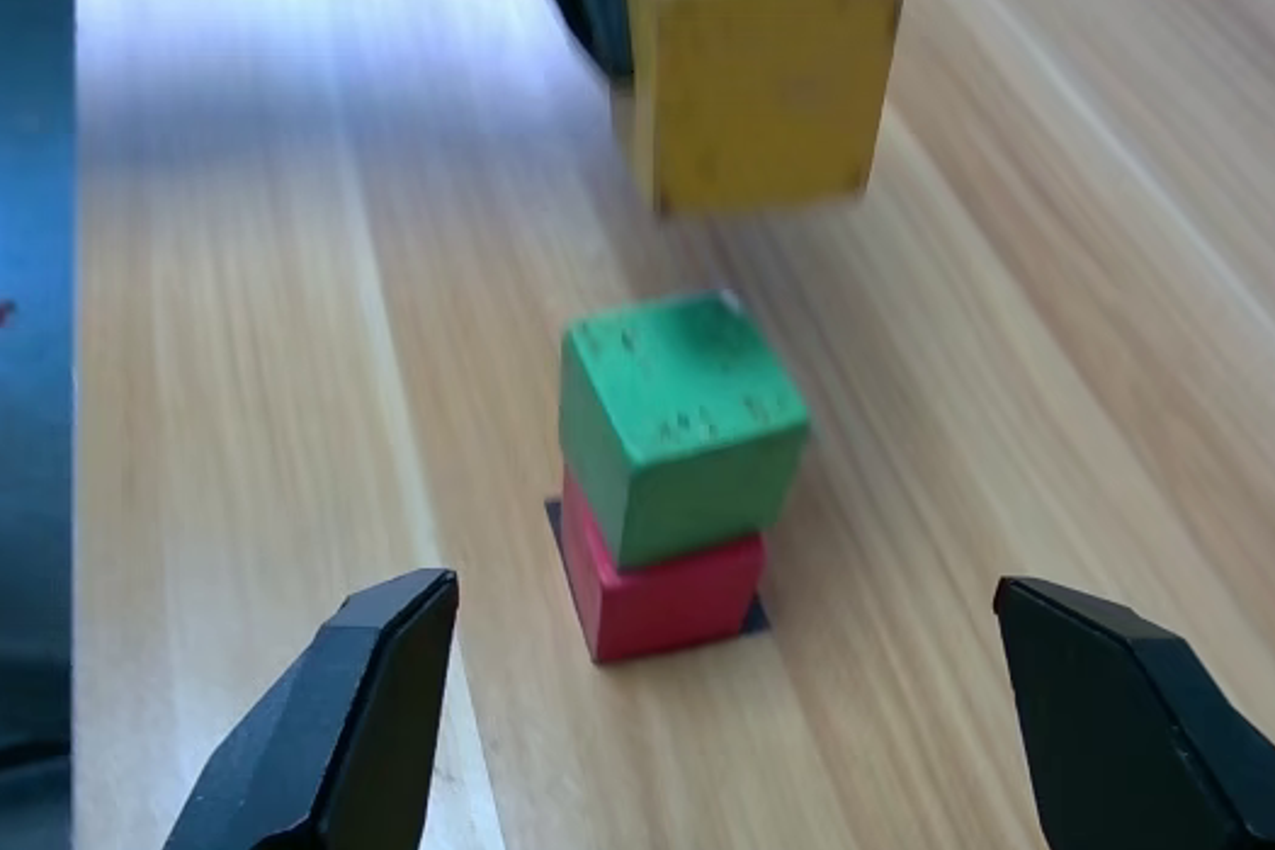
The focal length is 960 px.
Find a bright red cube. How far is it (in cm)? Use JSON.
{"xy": [666, 601], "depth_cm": 22.8}
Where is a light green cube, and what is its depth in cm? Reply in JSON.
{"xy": [681, 431], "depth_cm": 18.9}
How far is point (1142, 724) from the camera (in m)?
0.096
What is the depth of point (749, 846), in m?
0.225
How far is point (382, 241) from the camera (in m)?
0.324
